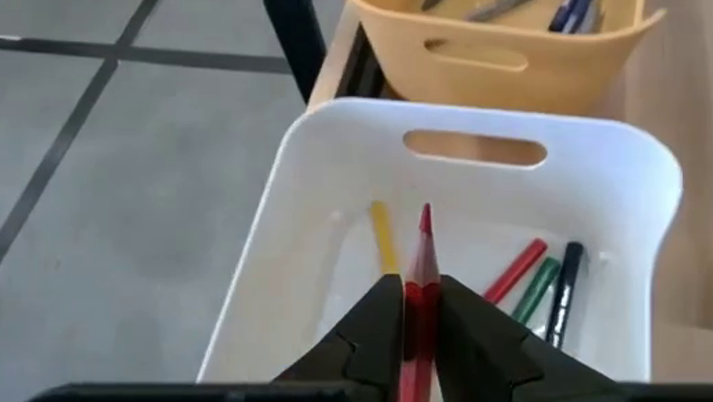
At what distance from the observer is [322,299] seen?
22.3 cm

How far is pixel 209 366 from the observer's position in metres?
0.143

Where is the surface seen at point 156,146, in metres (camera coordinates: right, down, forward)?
(-0.649, -0.175, 1.495)

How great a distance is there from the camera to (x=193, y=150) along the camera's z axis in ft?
4.766

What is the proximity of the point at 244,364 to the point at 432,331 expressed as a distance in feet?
0.318

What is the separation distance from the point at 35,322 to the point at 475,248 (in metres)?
1.463

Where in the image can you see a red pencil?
(423, 249)

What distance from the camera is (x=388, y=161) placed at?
207 millimetres

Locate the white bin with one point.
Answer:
(628, 204)

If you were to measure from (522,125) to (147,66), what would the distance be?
178.3 centimetres

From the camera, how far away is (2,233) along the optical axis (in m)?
1.458

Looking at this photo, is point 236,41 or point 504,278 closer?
point 504,278

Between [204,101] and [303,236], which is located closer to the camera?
[303,236]

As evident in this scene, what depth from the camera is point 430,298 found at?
0.305 ft

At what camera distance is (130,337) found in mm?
1196

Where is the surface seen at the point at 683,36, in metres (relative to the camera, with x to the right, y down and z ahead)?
(0.193, -0.097, 0.253)

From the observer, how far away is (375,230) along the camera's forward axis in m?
0.234

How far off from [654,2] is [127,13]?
2.031m

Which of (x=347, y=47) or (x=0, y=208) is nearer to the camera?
(x=347, y=47)
